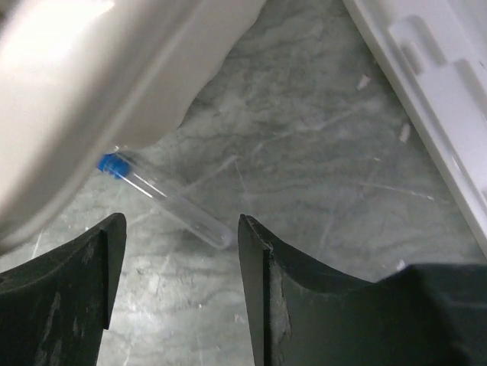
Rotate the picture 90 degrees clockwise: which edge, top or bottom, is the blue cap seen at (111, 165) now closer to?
top
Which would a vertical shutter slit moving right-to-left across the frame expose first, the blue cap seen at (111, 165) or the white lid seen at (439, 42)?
the white lid
